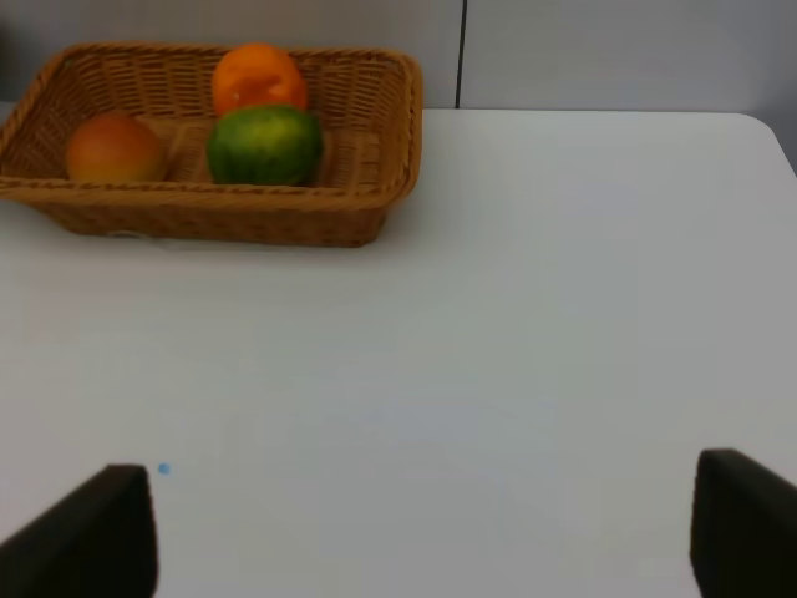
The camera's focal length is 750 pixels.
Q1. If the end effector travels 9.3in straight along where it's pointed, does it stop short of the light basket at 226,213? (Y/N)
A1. Y

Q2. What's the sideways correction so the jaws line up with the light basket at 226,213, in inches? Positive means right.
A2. -4.7

